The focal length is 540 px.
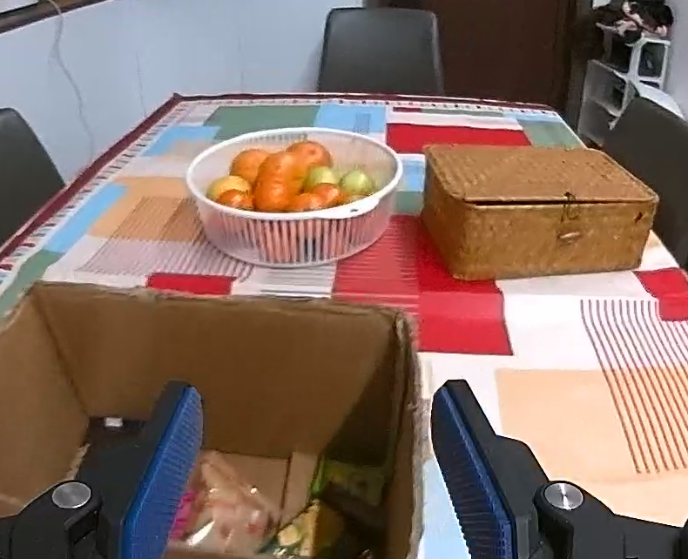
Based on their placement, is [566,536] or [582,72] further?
[582,72]

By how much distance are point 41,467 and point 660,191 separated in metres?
0.833

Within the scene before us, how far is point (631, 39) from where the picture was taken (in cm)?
170.5

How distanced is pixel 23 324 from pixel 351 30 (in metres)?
1.573

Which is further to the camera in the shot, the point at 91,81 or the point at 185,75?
the point at 185,75

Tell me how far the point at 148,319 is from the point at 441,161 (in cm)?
40.2

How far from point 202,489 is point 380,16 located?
64.54 inches

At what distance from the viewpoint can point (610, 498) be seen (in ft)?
1.109

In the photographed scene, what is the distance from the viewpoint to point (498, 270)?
559mm

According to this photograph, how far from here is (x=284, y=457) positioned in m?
0.367

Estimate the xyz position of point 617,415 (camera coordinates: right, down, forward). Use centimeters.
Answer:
(23.2, 11.7, 40.3)

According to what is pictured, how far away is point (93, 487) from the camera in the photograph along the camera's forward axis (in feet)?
0.259

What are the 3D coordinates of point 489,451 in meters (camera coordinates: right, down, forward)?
(0.027, 0.032, 0.094)

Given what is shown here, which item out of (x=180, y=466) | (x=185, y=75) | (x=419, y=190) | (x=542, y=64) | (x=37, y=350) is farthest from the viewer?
(x=542, y=64)

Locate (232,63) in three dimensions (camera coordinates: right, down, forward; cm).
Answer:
(-41.9, -81.8, 189.9)

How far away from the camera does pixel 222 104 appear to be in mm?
1108

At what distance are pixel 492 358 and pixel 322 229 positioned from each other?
0.216 m

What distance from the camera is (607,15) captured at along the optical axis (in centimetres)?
182.8

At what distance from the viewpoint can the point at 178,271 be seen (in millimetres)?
577

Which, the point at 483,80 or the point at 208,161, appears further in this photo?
the point at 483,80

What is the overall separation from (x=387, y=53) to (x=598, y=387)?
142.4 cm

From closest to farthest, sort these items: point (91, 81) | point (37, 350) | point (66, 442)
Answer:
point (37, 350) < point (66, 442) < point (91, 81)

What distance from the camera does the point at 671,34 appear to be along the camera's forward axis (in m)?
1.692
